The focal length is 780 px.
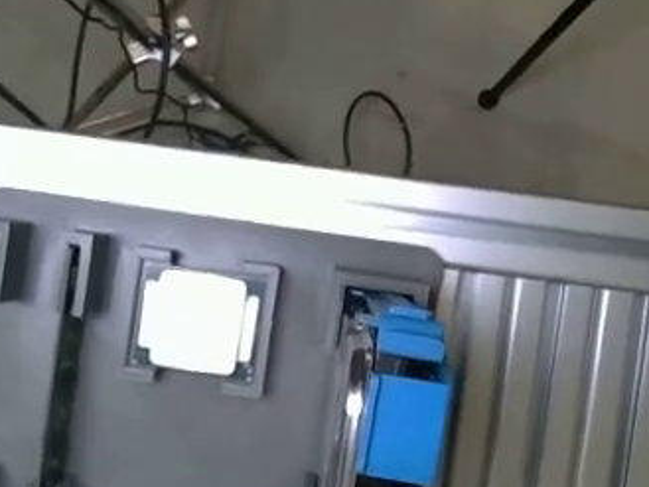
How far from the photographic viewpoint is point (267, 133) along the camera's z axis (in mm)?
1071

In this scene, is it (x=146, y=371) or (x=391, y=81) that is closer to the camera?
(x=146, y=371)

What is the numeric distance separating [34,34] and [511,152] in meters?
0.748

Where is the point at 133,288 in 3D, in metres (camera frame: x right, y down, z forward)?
(-0.085, 0.020, 0.345)

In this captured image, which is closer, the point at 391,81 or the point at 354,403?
the point at 354,403

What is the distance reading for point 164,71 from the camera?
0.817m

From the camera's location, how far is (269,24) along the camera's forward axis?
1.175 metres

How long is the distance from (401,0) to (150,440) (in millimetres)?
962

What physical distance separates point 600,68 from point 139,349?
3.328 ft

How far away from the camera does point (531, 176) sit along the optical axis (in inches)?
45.96

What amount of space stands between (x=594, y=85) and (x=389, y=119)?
315 mm

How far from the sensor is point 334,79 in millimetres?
1173

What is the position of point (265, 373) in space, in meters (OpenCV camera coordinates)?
(-0.026, 0.056, 0.337)

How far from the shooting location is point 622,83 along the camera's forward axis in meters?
1.165

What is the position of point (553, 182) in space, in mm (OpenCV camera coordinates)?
(345, -92, 1166)

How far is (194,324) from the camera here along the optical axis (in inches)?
13.12

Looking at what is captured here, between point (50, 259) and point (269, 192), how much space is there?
102mm

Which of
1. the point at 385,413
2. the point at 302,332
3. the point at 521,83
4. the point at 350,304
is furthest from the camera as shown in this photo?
the point at 521,83

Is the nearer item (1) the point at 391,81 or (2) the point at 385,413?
(2) the point at 385,413

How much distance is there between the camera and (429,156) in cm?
117.0

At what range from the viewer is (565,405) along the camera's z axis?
1.153 ft

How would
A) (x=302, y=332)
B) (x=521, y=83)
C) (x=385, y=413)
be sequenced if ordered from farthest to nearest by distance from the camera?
(x=521, y=83) → (x=302, y=332) → (x=385, y=413)

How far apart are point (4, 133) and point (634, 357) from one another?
0.305 m
